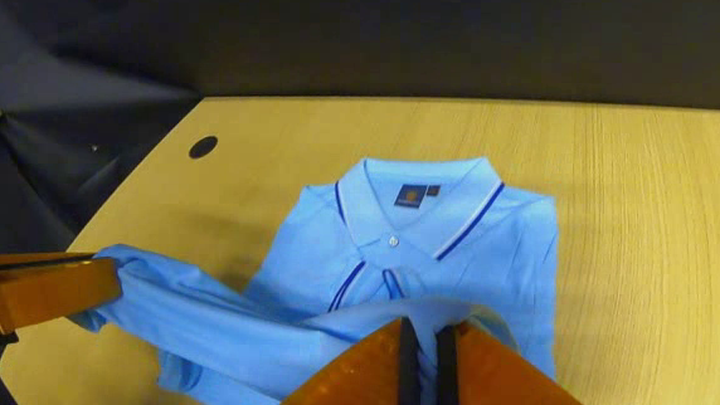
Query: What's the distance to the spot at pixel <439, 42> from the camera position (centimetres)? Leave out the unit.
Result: 39.4
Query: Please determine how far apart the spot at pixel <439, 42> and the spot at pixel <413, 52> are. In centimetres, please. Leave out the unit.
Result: 3.9
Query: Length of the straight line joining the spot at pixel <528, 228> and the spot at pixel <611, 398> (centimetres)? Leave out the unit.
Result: 18.6
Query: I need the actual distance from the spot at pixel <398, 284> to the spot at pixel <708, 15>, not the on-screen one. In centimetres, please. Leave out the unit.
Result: 39.7
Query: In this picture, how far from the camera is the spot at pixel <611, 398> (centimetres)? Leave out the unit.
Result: 21.8
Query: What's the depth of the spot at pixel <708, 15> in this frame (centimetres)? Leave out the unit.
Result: 22.1
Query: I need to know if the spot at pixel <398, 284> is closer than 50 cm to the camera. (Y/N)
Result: Y
